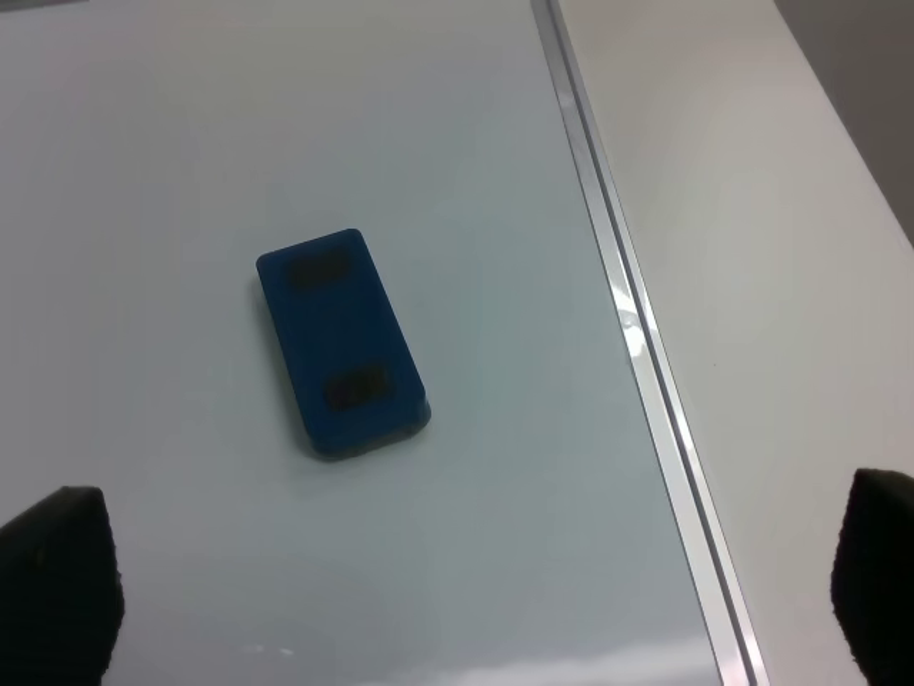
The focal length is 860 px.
the eraser at [339, 343] width, estimated: 5.5 cm
the eraser at [339, 343] depth (from camera): 39.8 cm
the pale table at [770, 215] z distance from camera: 46.6 cm
